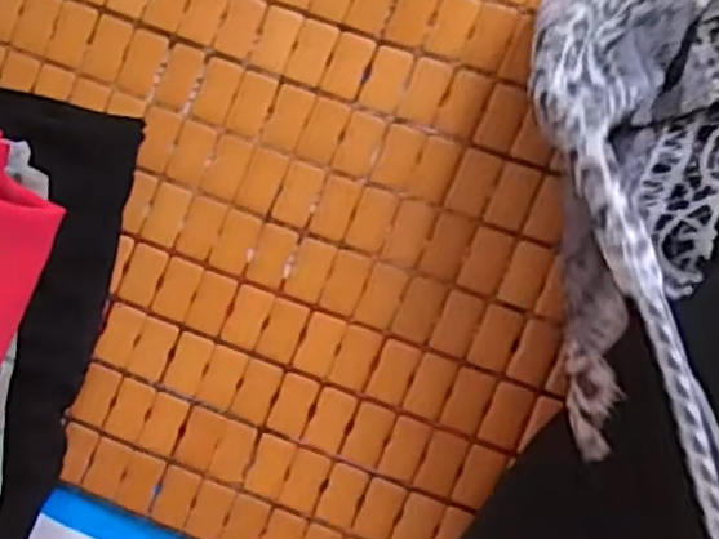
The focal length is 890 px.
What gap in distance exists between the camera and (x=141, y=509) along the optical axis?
1.529 feet

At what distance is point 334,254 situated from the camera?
0.480 metres

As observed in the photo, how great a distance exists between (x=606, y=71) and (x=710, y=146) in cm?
7.6

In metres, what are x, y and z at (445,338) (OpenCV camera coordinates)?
(0.040, 0.037, 0.485)

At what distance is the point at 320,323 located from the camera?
1.569 feet

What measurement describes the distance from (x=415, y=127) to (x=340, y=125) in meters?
0.037

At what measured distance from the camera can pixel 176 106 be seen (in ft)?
1.538

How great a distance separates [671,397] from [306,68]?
0.773ft

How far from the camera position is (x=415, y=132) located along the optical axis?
0.485 meters

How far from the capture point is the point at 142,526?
470mm

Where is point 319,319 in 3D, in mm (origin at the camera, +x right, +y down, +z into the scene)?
(-24, 27, 478)

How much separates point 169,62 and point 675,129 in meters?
0.251

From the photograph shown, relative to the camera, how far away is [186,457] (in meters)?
0.467

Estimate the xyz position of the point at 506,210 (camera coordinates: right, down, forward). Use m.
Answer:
(0.069, -0.028, 0.491)

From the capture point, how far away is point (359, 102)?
0.483 meters

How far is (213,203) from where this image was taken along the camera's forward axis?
0.475 m

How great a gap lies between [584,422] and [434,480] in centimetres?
9.0

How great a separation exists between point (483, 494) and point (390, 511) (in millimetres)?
47
